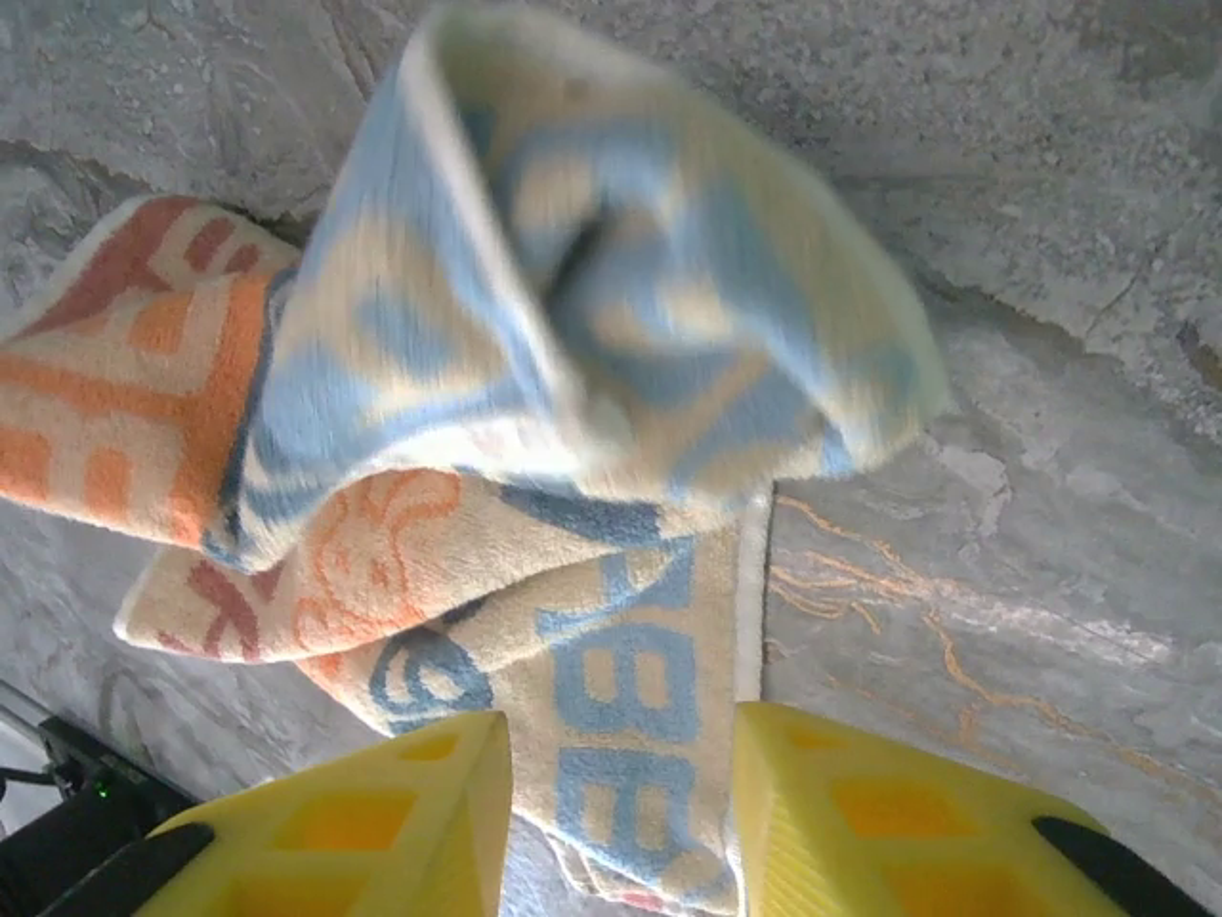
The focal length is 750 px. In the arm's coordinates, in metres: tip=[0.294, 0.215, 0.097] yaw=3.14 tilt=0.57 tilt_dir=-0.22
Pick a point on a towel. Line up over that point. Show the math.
Towel: at (451, 457)
Where the gripper would land: (824, 514)
Gap right in the picture: about -0.051 m
Gap up in the picture: about 0.022 m
Picture right, in the arm's axes = (cos(yaw), sin(yaw)) = (cos(3.14), sin(3.14)) = (-1.000, 0.002)
Picture up, in the arm's axes = (-sin(yaw), cos(yaw)) = (-0.002, -1.000)
Move = gap right * picture right + gap up * picture up = -0.051 * (-1.000, 0.002) + 0.022 * (-0.002, -1.000) = (0.051, -0.022) m
Goal = tip + move = (0.294, 0.215) + (0.051, -0.022) = (0.345, 0.193) m
Distance to move = sqrt(0.051^2 + (-0.022)^2) = 0.056 m
Already lined up (within 0.02 m)? 0.056 >= 0.02, so no
